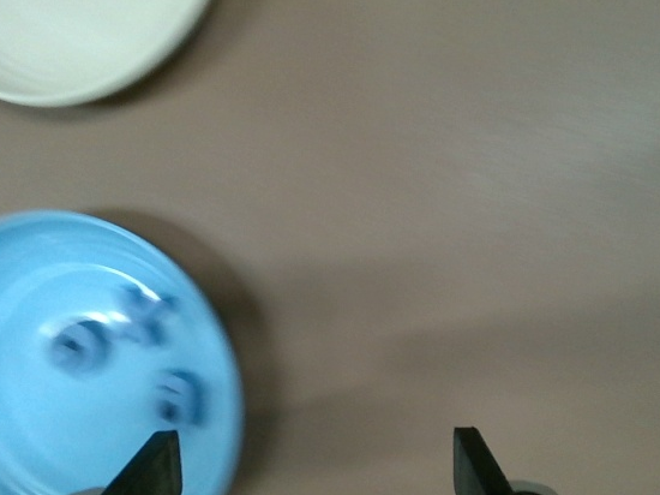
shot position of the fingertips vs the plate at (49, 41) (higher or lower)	Lower
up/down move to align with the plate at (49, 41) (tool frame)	Up 17.2 cm
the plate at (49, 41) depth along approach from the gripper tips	11.2 cm
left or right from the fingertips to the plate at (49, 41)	Left
